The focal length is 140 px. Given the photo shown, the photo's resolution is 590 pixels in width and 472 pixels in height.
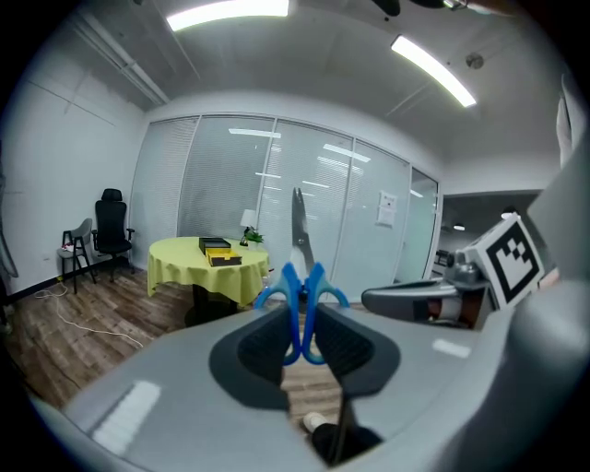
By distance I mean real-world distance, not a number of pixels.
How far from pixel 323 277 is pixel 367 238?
1987 mm

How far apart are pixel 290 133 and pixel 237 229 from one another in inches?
55.32

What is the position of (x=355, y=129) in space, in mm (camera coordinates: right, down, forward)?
(841, -1544, 1647)

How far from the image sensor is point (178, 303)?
44.73 inches

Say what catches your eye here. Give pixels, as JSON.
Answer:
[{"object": "scissors", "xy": [300, 287]}]

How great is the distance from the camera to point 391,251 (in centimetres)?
193.7

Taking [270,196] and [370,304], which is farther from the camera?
[270,196]

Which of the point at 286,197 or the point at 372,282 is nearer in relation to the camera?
the point at 286,197

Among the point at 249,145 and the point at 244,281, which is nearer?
the point at 244,281

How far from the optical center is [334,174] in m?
1.688

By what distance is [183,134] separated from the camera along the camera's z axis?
134.6cm

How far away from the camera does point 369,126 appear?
1665mm

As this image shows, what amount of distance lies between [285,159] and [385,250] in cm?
192.7

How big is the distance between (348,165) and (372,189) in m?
0.490

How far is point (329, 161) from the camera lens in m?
1.661

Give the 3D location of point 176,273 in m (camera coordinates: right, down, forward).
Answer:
(-0.671, 0.210, 0.617)

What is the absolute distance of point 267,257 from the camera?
1.173 meters

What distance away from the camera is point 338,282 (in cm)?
186.9
